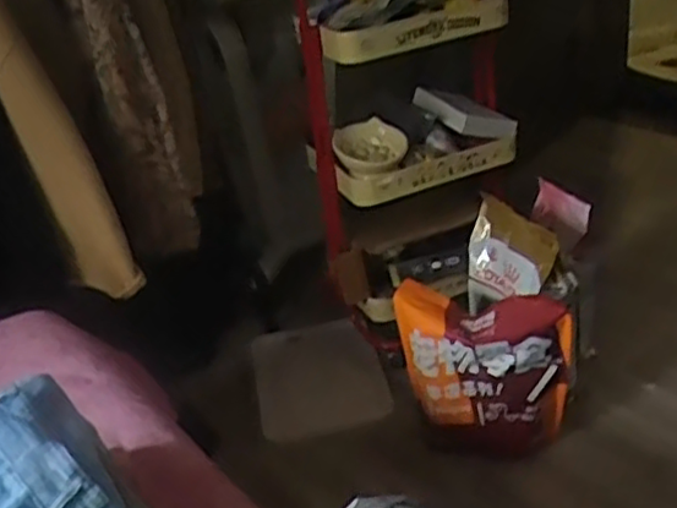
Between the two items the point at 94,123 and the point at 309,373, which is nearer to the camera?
the point at 94,123

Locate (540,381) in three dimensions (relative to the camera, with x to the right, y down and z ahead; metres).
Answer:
(0.352, 0.222, 1.371)

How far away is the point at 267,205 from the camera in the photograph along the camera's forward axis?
195.3 centimetres

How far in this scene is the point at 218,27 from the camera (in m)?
1.737

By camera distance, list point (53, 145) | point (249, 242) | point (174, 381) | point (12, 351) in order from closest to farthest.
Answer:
point (12, 351) < point (53, 145) < point (174, 381) < point (249, 242)

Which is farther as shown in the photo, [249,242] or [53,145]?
[249,242]

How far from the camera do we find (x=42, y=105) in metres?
1.272

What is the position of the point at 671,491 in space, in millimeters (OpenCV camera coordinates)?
(577, 412, 1358)

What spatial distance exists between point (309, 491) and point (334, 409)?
29.3 cm

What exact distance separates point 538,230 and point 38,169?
84.8cm

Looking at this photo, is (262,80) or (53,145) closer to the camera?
(53,145)

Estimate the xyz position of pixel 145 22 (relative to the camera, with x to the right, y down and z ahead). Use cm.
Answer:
(-33.6, -40.3, 138.9)

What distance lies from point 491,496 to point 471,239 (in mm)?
516

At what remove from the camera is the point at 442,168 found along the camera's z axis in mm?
1571

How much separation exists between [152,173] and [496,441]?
0.780 meters

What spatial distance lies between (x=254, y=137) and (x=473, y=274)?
61.9 centimetres

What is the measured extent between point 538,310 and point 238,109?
873 millimetres

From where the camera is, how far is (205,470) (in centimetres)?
93.7

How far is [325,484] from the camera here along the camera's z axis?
1.462m

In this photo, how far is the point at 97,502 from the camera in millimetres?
637

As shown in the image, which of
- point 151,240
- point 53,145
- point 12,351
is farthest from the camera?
point 151,240

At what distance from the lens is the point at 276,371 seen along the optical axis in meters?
1.862

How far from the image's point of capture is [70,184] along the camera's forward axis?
51.75 inches
